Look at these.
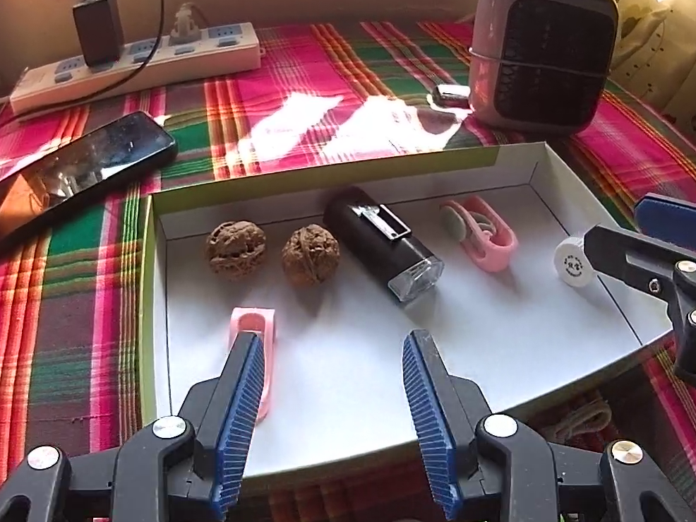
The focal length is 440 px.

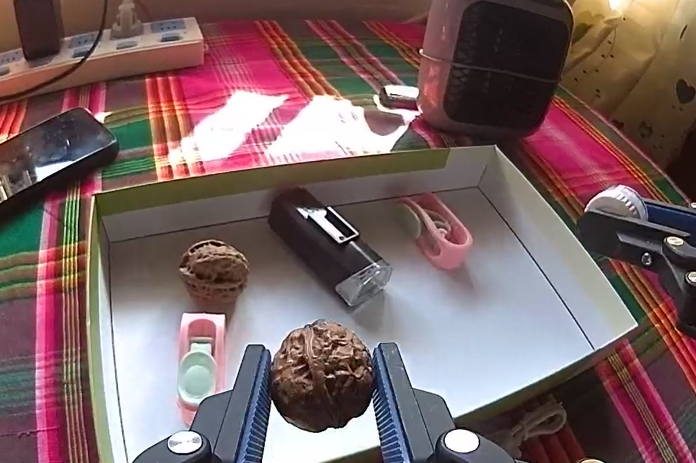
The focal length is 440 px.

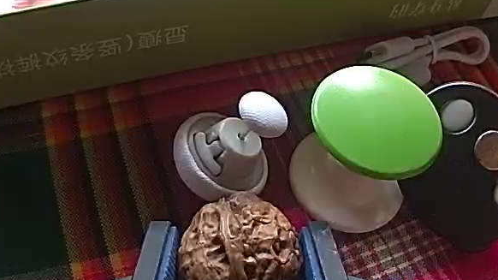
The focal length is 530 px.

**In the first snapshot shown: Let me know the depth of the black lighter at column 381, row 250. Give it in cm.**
The black lighter at column 381, row 250 is at a depth of 20.6cm.

